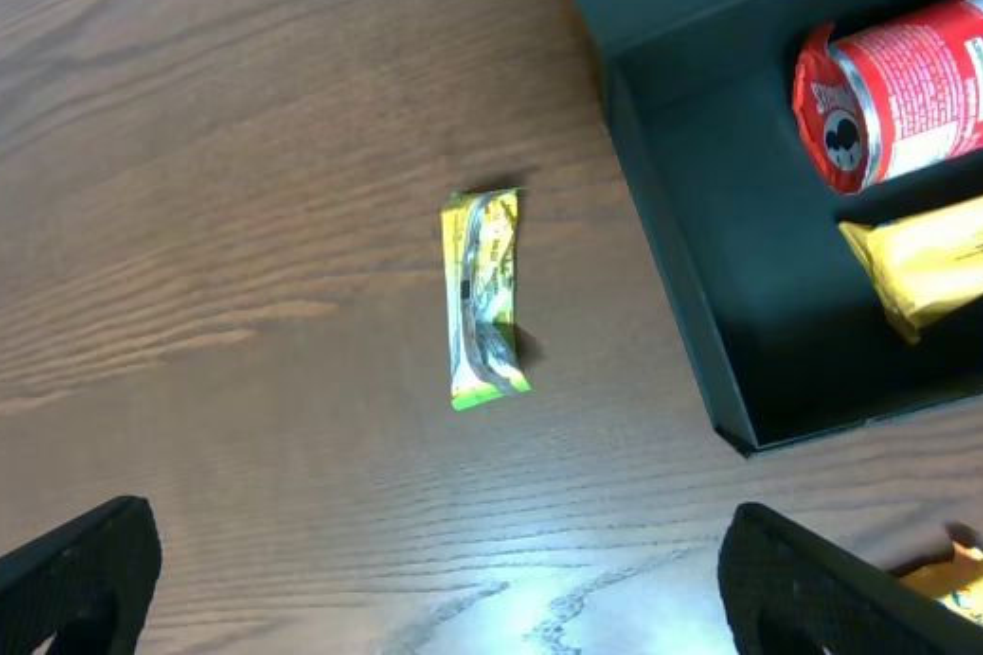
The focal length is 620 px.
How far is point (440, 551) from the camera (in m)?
0.36
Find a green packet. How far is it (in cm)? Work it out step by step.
Position in the image: (478, 212)
Opposite edges: (478, 193), (490, 397)
Size in the image = √((490 − 478)² + (397 − 193)²) = 204 px
Real size ≈ 11.2 cm
Depth = focal length × real size ÷ size in the image = 620 × 11.2 ÷ 204 = 34.0 cm
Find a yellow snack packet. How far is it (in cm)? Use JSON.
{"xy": [949, 254], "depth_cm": 26.9}
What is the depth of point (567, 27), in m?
0.36
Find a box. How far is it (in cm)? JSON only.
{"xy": [811, 371], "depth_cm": 30.8}
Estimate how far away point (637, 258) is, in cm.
33.8
